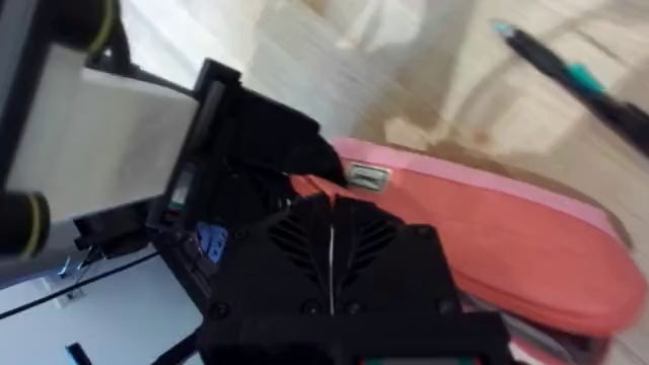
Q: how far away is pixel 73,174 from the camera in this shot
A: 13.9 cm.
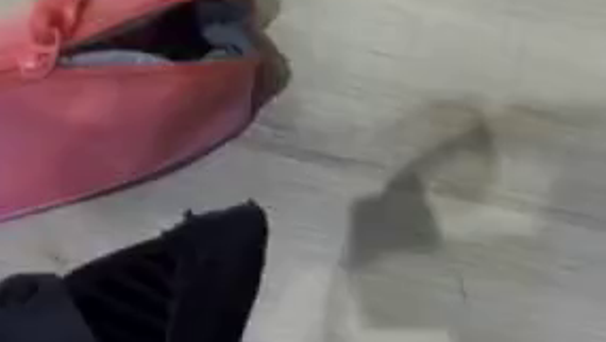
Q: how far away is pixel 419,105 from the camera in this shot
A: 37.4 cm.
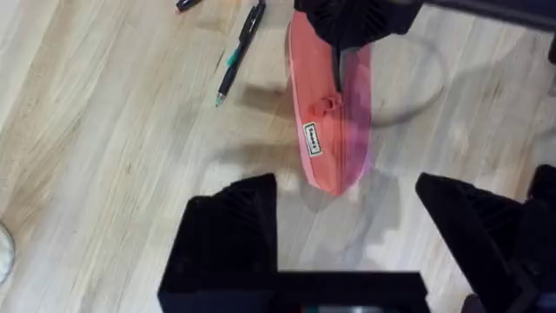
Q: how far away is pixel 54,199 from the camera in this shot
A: 39.6 cm.
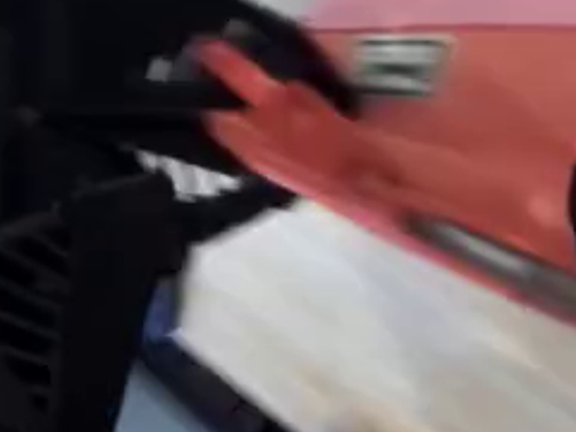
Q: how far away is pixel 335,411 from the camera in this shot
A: 48.0 cm.
